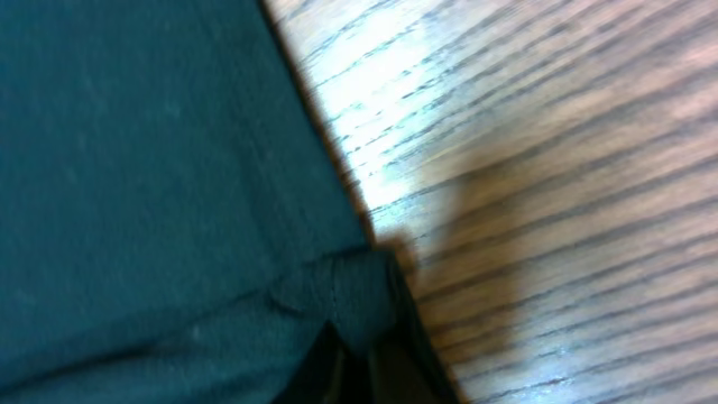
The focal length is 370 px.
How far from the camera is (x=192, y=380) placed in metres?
0.114

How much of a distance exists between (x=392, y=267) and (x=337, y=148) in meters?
0.035

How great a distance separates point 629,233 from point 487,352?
0.152 ft

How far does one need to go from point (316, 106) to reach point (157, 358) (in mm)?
95

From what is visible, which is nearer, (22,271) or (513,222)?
(513,222)

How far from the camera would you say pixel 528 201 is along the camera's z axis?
91 mm

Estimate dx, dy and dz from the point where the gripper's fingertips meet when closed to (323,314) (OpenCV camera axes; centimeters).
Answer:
(-0.9, -0.3, 0.6)

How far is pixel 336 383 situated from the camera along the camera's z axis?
0.206ft

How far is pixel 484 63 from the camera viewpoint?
8.9cm

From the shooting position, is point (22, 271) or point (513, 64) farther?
point (22, 271)

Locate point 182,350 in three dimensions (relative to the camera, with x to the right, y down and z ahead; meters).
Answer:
(-0.055, 0.047, 0.114)

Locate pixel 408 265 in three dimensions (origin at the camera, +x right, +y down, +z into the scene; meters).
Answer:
(0.014, 0.018, 0.099)

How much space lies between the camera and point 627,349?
0.296 feet

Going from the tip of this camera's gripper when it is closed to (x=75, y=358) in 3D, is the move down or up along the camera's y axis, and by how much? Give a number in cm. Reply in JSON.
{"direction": "down", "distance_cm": 2.0}

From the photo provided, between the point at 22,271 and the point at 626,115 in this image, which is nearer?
the point at 626,115

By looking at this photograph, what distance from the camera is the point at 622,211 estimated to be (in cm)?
8.7

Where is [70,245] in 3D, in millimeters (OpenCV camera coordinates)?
(-93, 15, 118)

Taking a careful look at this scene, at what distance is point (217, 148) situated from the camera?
103 millimetres

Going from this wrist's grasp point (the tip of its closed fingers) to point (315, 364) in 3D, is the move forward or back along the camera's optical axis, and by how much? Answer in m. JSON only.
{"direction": "back", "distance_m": 0.029}

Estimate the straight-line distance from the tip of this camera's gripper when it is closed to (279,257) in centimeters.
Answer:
3.0

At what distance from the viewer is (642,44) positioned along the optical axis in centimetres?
8.2

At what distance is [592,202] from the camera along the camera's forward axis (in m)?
0.088

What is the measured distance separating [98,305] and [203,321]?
0.039 m

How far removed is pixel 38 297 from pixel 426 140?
0.454 ft

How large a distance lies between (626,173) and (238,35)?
4.11 inches
